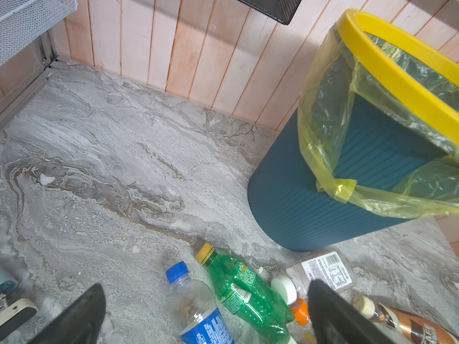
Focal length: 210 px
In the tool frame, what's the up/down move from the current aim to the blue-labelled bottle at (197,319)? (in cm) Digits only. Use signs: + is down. 17.2
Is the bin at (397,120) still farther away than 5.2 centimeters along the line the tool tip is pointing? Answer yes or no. yes
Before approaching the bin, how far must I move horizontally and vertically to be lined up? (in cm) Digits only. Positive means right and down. [15.7, -5.1]
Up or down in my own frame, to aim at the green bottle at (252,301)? down
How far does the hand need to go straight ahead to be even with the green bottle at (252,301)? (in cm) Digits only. 12.2
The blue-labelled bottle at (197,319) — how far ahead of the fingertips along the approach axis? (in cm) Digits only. 9.1
